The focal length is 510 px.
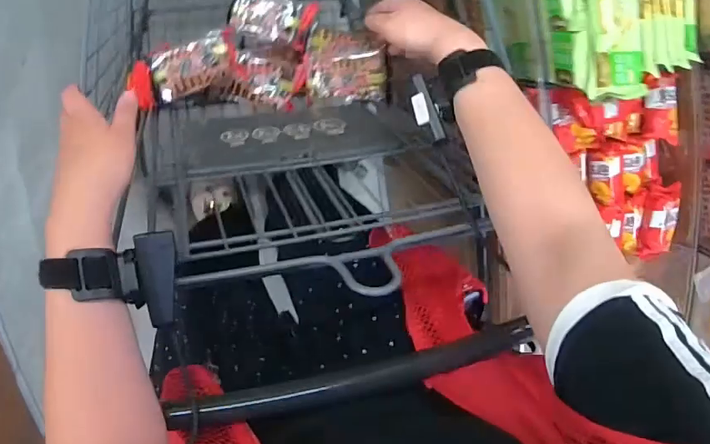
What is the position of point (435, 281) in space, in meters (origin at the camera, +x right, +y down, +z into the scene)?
(0.091, 0.070, 0.581)

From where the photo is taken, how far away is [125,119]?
1.239 ft

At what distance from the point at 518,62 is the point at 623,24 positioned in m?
0.162

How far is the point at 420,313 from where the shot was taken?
53.6 centimetres

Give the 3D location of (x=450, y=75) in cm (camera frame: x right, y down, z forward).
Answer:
(8.7, -12.8, 43.9)

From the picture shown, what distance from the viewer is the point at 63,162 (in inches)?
13.99

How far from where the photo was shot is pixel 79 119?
375 millimetres

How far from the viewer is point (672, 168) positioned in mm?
723

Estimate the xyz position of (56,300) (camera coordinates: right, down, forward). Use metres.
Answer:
(-0.196, 0.062, 0.301)

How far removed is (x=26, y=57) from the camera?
3.449ft

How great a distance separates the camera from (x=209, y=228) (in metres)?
1.236

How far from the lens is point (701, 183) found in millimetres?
686

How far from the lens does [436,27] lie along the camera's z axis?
1.524ft
